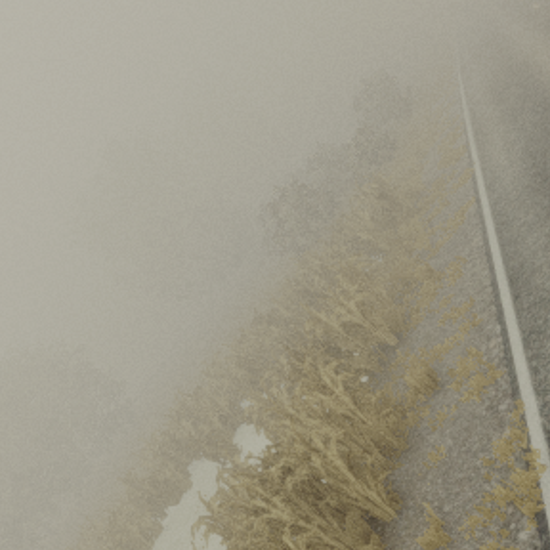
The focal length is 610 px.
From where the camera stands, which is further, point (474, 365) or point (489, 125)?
point (489, 125)

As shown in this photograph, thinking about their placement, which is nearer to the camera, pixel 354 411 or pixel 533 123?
pixel 354 411

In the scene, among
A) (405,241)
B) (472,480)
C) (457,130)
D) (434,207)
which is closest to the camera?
(472,480)

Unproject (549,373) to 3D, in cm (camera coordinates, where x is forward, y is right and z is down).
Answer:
(793, 316, 125)

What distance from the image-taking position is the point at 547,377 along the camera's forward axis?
7.91 m

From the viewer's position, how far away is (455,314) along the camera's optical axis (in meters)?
12.0

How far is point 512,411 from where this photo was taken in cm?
814

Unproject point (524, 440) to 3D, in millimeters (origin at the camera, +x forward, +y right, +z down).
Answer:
(7377, 2762, 1933)

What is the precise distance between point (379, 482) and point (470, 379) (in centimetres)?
211

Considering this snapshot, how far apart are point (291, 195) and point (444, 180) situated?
14153mm

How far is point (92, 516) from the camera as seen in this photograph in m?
31.2

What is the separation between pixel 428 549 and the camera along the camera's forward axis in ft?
23.6

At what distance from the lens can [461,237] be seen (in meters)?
15.4

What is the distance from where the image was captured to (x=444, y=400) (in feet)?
32.5

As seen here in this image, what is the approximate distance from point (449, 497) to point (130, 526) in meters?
13.4

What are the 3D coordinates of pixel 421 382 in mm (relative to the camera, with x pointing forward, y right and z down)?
(10395, 2292, 1820)

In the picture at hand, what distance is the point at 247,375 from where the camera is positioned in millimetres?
20189

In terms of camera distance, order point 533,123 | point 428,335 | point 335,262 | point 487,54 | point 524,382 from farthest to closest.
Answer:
point 487,54, point 335,262, point 533,123, point 428,335, point 524,382

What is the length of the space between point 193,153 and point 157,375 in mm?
25749

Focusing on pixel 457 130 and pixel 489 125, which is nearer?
pixel 489 125
